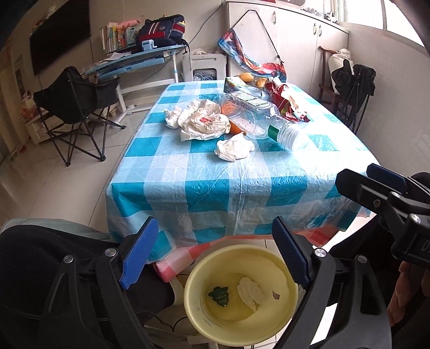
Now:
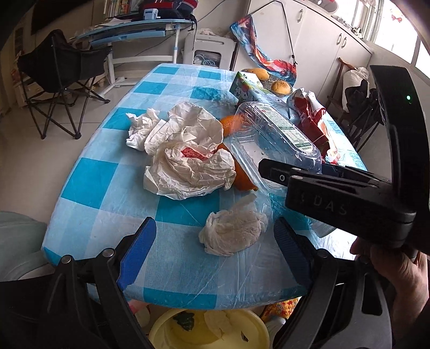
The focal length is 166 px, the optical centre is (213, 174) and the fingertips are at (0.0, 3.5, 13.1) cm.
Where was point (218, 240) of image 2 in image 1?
[225, 151]
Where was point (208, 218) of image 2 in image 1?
[218, 142]
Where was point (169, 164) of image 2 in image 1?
[194, 125]
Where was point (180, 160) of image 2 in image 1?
[199, 122]
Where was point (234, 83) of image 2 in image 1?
[225, 86]
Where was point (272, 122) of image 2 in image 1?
[241, 99]
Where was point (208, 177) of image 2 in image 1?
[215, 127]
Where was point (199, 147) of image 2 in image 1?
[208, 117]
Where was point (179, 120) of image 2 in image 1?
[195, 108]
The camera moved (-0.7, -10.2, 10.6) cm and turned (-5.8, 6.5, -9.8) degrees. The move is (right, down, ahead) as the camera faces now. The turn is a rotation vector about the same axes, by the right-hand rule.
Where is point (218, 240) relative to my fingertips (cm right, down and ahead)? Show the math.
Match in image 1: (225, 151)
Lens distortion: small
Without the rotation = (225, 151) rotated by (5.8, -6.5, 9.8) degrees = (212, 135)
Shift in y = 135 - 240 = -105 px
Pixels from centre = 135 - 174 = -39 px
Depth = (focal length · move down - pixels from centre · move ahead) / shift = (166 · (-10.2) - (-39) · 10.6) / (-105) = (-1693.2 - (-413.4)) / (-105) = -1279.8 / (-105) = 12.2 cm
Right of the camera ≈ 0.3 cm
Down from the camera ≈ 5.1 cm
Offset = (right, down, depth) - fingertips = (0.3, 5.1, 12.2) - (0.0, 3.5, 13.1) = (0.3, 1.6, -0.9) cm
Between the fingers? maybe
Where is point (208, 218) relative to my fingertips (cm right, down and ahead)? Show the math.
Match in image 1: (218, 142)
Lens distortion: small
Without the rotation = (218, 142) rotated by (5.8, -6.5, 9.8) degrees = (206, 124)
Shift in y = 124 - 218 = -94 px
Pixels from centre = 124 - 174 = -50 px
Depth = (focal length · move down - pixels from centre · move ahead) / shift = (166 · (-10.2) - (-50) · 10.6) / (-94) = (-1693.2 - (-530)) / (-94) = -1163.2 / (-94) = 12.4 cm
Right of the camera = (x - centre x) · depth / focal length = (208 - 213) · 12.4 / 166 = -0.4 cm
Down from the camera = (y - centre y) · depth / focal length = (218 - 174) · 12.4 / 166 = 3.3 cm
Offset = (right, down, depth) - fingertips = (-0.4, 3.3, 12.4) - (0.0, 3.5, 13.1) = (-0.4, -0.2, -0.7) cm
Between the fingers? yes
